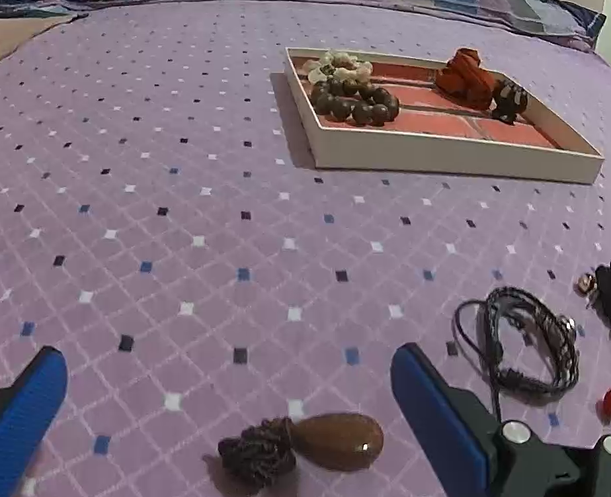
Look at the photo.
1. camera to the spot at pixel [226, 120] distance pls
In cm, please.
Maybe 36.4 cm.
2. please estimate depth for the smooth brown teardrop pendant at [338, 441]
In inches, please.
About 5.9 in.
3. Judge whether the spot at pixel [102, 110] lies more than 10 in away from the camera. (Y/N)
Y
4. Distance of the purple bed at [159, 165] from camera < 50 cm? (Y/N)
Y
